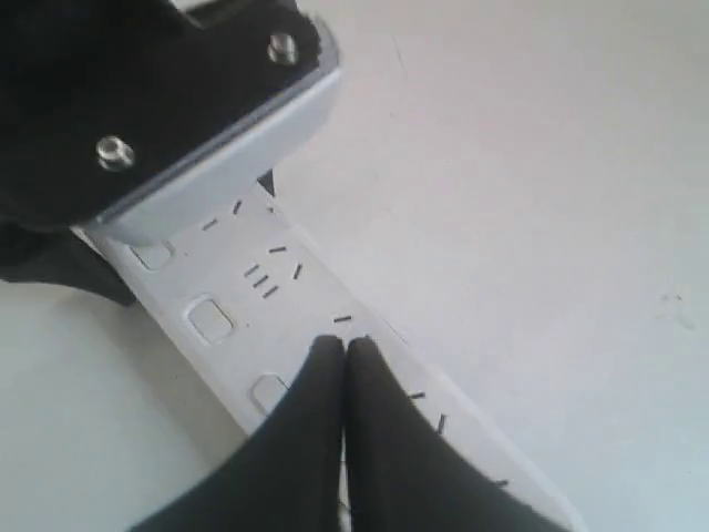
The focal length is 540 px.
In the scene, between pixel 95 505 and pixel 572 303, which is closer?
pixel 95 505

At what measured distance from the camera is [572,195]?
0.339 meters

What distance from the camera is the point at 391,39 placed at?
1.299 ft

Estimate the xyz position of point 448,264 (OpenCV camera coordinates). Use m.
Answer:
(0.053, 0.011, 0.301)

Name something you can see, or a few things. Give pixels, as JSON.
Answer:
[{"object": "switch", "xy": [268, 390]}]

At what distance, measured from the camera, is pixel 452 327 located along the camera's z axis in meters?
0.280

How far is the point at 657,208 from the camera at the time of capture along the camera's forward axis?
0.341m

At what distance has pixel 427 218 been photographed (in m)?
0.317

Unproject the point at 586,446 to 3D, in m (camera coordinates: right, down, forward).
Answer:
(0.111, 0.096, 0.261)

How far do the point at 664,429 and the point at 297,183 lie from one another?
23.1 cm

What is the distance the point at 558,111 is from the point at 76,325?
0.321 meters

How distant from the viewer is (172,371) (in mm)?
252

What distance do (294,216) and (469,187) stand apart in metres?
0.109

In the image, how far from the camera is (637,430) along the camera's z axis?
10.61 inches

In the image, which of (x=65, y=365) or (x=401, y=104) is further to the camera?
(x=401, y=104)

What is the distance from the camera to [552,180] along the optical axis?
0.343 metres

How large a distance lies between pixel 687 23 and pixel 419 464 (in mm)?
491
